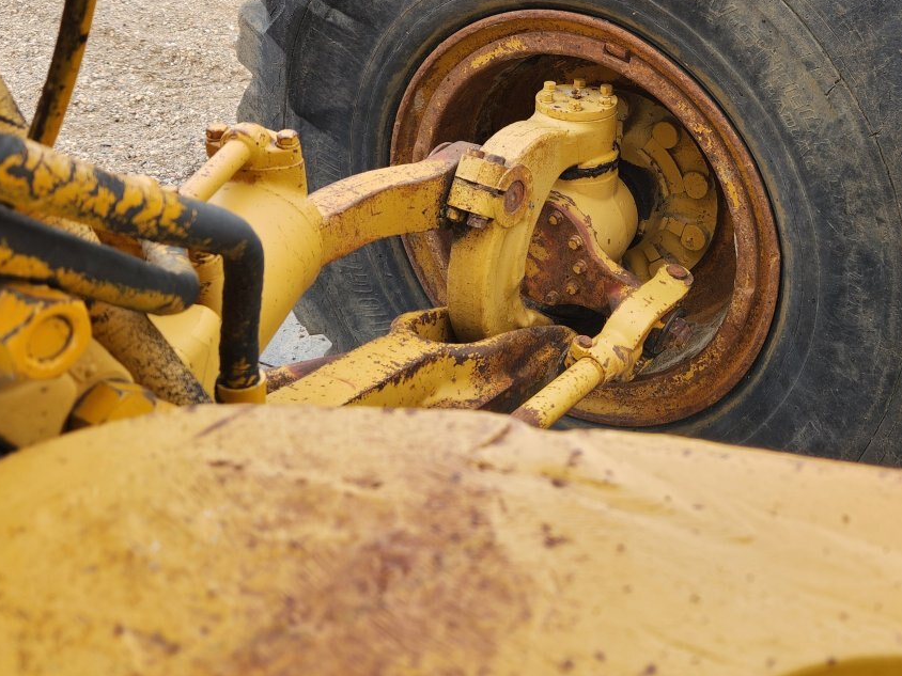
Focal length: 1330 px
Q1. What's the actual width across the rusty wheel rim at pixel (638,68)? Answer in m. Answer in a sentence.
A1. It's about 0.72 metres across.

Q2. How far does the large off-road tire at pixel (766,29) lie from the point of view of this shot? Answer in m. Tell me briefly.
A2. Somewhere near 1.90 metres.

